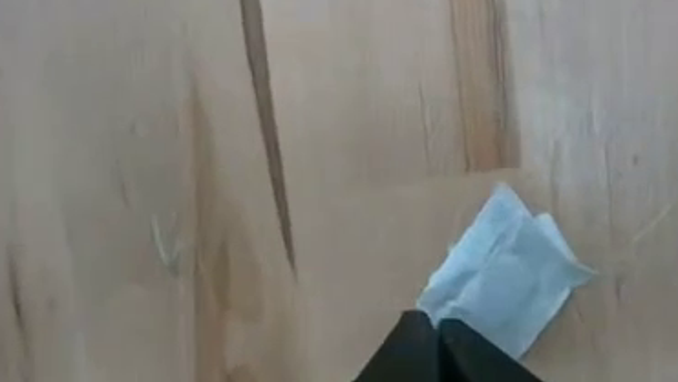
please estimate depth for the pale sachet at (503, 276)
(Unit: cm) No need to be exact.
Around 10 cm.
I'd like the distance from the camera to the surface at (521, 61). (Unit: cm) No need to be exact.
Around 10 cm.
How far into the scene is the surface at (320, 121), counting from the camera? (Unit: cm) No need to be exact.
Around 11 cm.
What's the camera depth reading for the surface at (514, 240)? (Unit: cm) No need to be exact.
Around 10 cm.
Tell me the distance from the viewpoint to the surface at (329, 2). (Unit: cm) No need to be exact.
Around 10 cm.
